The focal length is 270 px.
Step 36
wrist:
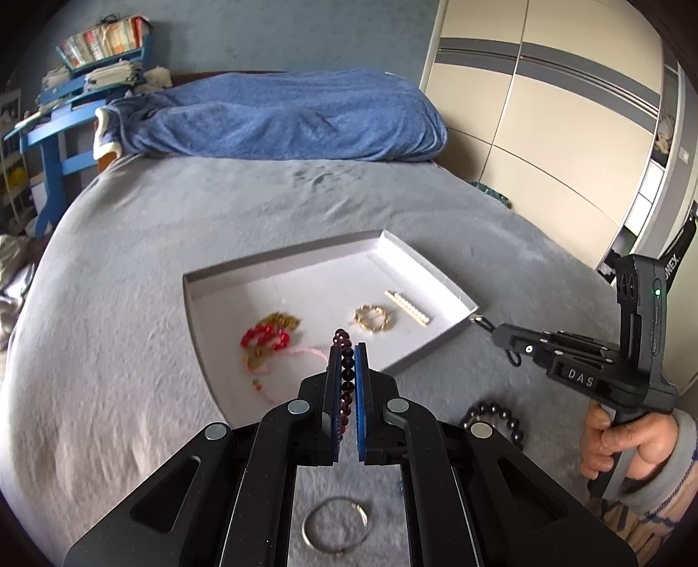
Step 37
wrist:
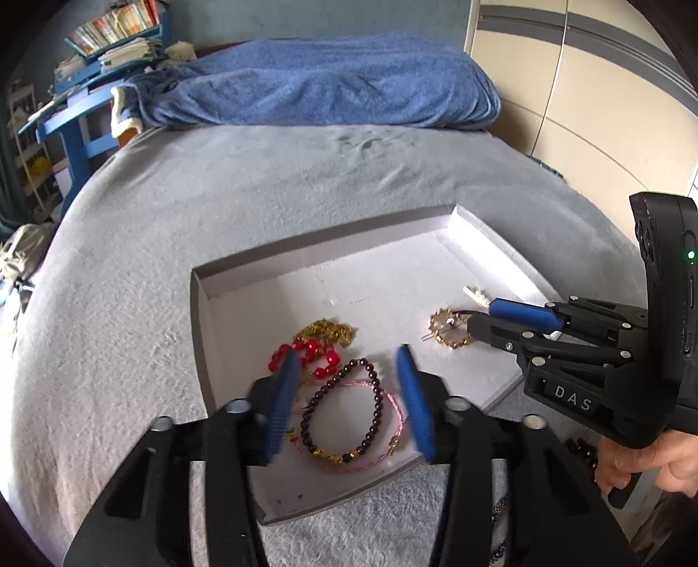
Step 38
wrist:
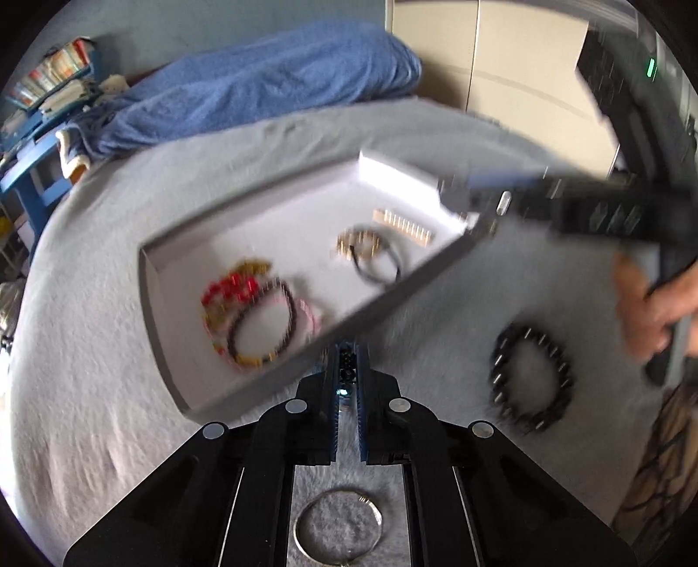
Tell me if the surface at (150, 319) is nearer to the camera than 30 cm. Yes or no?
yes
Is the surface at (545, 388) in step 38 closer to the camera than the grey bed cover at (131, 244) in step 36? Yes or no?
yes
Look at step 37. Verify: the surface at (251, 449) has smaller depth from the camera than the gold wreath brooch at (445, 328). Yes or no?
yes
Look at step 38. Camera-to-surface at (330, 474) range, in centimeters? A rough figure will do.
12 cm
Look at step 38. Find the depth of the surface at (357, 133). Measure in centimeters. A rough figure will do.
50 cm
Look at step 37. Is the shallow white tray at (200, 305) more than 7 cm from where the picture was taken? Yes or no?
yes
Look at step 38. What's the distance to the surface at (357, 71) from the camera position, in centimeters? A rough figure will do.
72 cm
